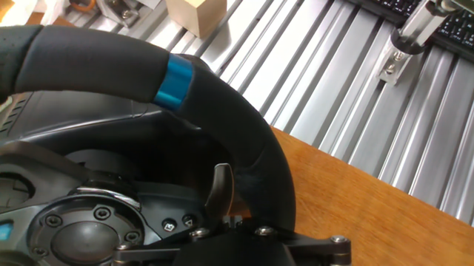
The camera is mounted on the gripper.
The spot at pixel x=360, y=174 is 0.0 cm above the table.
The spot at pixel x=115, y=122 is 15.7 cm above the table.
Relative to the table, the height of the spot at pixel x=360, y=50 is 0.0 cm.
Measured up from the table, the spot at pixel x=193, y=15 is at 4.1 cm.
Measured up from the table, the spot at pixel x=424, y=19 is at 9.7 cm.
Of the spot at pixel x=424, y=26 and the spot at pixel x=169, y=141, the spot at pixel x=169, y=141 is higher.
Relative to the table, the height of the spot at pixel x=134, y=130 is 14.9 cm.
